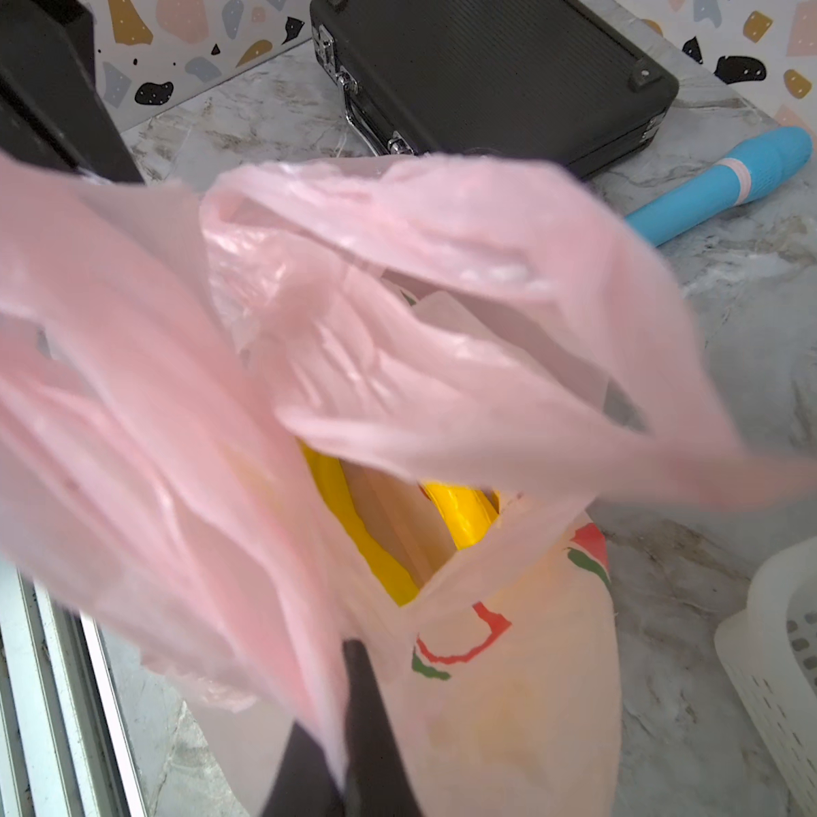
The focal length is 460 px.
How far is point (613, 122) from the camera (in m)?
0.366
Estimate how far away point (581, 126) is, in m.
0.364
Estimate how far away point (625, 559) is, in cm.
30.7
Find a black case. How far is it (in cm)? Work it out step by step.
Position in the image: (502, 77)
Edges: (342, 89), (677, 89)
Apparent span = 677 - 342 = 335 px
True span ~ 28.6 cm
Distance from the camera = focal length * true span / apparent span = 460 * 28.6 / 335 = 39.3 cm
